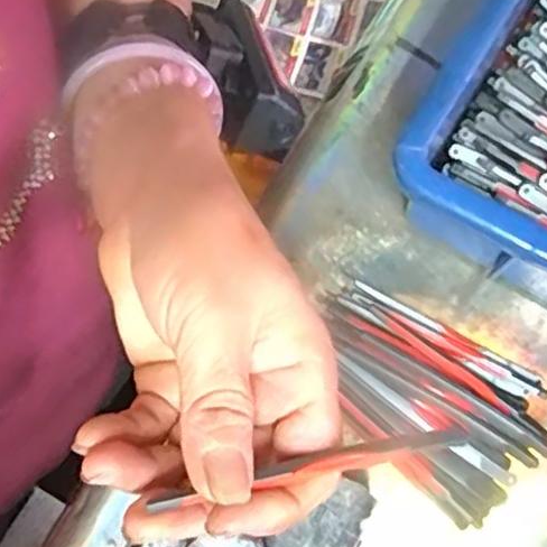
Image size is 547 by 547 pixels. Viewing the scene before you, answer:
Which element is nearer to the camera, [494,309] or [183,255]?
[183,255]

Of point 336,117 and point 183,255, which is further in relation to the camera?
point 336,117

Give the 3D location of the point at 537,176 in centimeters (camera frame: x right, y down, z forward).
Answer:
(11.8, -4.3, 32.1)

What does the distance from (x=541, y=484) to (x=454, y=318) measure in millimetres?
88

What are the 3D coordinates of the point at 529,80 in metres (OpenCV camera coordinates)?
(0.120, -0.090, 0.342)

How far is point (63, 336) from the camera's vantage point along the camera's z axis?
0.35 metres

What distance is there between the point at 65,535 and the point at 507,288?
0.803ft

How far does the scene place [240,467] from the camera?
20.4cm

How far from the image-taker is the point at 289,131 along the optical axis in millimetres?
320

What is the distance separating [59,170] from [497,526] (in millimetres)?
245

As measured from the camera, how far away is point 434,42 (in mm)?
392

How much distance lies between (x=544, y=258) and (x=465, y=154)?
2.81 inches

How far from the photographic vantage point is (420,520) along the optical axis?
318 mm

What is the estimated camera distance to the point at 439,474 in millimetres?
321

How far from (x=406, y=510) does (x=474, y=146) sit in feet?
0.56

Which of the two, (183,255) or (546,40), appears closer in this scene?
(183,255)

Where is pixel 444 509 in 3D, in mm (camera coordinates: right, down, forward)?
(79, 109, 319)

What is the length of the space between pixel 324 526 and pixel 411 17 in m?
0.28

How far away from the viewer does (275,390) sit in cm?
22.9

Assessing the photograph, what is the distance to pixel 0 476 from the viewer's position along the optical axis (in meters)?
0.37

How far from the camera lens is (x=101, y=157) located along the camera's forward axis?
0.26 m
